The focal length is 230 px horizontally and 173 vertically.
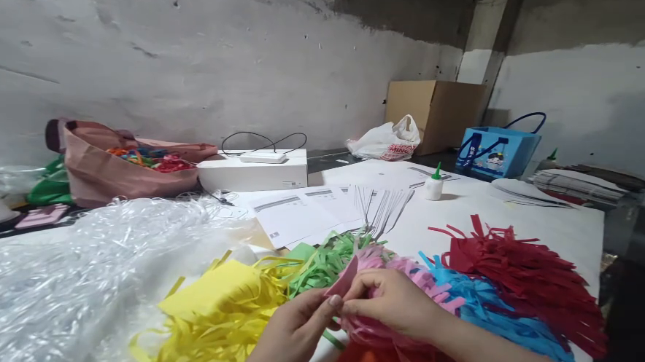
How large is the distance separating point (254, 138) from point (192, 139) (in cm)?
22.8

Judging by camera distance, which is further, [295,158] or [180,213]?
[295,158]

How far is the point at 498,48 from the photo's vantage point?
4.131 feet

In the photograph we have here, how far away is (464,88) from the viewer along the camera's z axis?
1.122 metres

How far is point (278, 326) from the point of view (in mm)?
263

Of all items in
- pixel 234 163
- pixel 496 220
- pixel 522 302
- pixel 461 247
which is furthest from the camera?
pixel 234 163

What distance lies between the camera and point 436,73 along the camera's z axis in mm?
1398

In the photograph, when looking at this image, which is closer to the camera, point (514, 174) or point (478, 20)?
point (514, 174)

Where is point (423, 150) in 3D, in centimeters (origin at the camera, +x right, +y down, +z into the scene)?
(60.2, -23.9, 129.6)

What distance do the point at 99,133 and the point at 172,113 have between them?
22.6 centimetres

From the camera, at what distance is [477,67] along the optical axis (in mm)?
1369

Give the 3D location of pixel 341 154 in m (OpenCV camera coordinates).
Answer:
(0.107, -0.196, 1.253)

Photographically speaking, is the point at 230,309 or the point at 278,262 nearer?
the point at 230,309

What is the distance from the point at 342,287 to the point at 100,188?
75.4 cm

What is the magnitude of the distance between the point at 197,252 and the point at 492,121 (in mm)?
1998

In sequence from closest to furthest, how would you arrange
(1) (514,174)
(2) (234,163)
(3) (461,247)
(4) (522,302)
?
(4) (522,302) → (3) (461,247) → (2) (234,163) → (1) (514,174)

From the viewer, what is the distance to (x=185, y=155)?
81.6 cm

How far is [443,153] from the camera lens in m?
1.444

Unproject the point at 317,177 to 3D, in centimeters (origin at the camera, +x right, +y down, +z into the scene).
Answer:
(-1.3, -2.2, 94.5)

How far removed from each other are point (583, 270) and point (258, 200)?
83.3 centimetres

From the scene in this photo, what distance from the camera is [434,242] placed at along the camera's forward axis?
0.534m

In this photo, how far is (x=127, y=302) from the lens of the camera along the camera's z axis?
1.291 feet

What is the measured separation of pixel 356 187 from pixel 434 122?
73.6 cm
